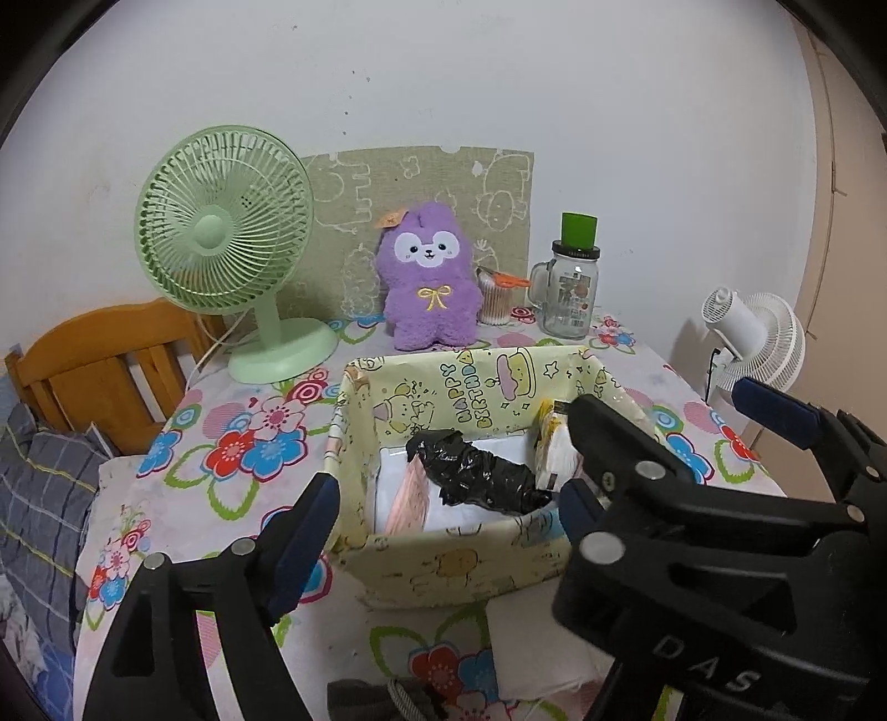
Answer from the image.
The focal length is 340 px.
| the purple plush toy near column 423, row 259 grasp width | 11.8 cm |
